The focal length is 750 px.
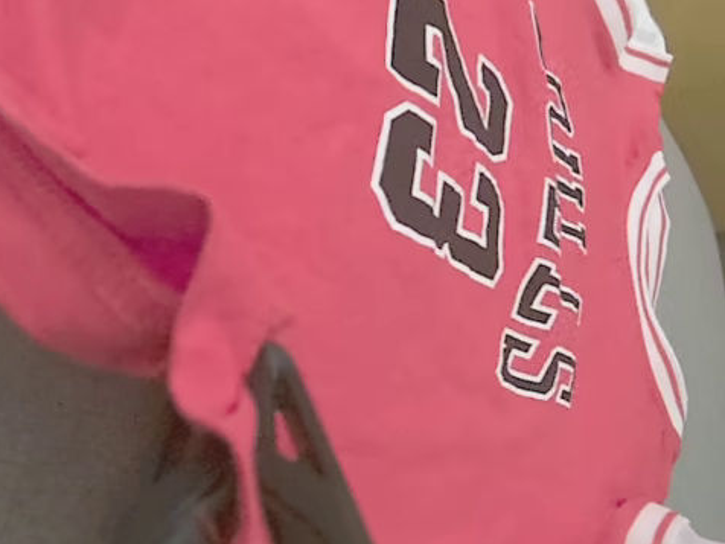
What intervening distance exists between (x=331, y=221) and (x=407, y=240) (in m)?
0.036

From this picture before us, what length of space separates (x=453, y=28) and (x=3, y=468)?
214 millimetres

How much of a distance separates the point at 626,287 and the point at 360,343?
0.218m

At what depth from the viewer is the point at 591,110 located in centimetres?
38.6

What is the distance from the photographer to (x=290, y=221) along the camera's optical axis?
19.4 cm

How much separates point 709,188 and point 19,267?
2.820ft

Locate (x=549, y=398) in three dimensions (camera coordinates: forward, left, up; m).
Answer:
(0.307, -0.072, -0.050)

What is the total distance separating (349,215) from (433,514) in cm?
10.0

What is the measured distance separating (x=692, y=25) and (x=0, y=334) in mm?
776

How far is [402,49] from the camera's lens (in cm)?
24.6

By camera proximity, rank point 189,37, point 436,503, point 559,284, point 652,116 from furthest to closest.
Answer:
point 652,116 → point 559,284 → point 436,503 → point 189,37

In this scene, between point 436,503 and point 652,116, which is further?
point 652,116

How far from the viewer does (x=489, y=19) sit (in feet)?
0.981

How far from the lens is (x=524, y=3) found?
331 millimetres

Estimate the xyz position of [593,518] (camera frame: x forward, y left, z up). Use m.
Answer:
(0.328, -0.096, -0.104)

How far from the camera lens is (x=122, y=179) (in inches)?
5.91

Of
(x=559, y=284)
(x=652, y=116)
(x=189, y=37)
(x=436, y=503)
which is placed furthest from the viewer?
(x=652, y=116)

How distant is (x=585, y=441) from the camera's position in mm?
331

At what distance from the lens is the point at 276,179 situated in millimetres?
192

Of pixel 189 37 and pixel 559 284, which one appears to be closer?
pixel 189 37

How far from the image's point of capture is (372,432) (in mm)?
216

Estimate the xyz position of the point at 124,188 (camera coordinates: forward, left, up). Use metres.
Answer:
(0.132, 0.043, 0.016)
